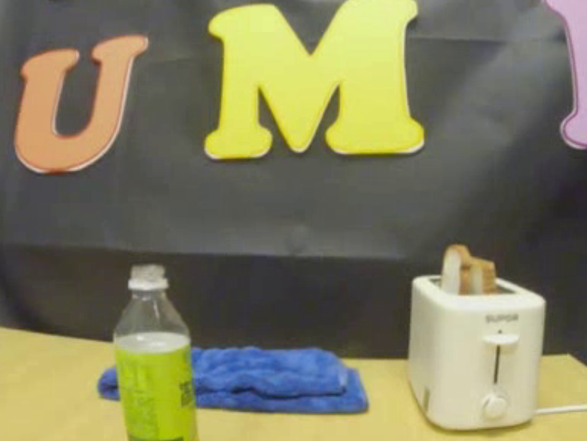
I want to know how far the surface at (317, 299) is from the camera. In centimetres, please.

It's about 75.0 centimetres away.

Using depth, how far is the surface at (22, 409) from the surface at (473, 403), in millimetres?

Straight line: 540 millimetres.

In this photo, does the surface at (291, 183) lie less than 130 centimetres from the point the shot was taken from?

Yes

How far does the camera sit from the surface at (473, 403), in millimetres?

Roughly 453 millimetres from the viewpoint.

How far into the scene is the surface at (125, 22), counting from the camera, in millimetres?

Approximately 913 millimetres.

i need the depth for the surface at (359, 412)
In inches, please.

21.3 inches, roughly.

